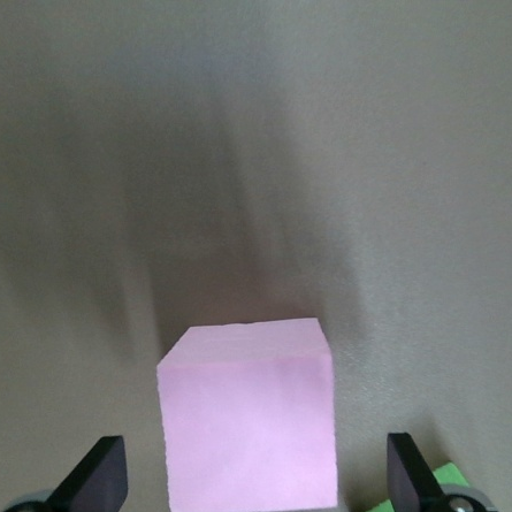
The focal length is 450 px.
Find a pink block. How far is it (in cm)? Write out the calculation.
Position in the image: (244, 388)
Opposite edges: (162, 425), (333, 411)
Size in pixels = √((333 - 162)² + (425 - 411)²) = 172 px
Physical size ≈ 5.9 cm
Depth = focal length · physical size / size in pixels = 450 · 5.9 / 172 = 15.4 cm
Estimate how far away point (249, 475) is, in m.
0.155
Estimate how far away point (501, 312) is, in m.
0.216
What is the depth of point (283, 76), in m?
0.199
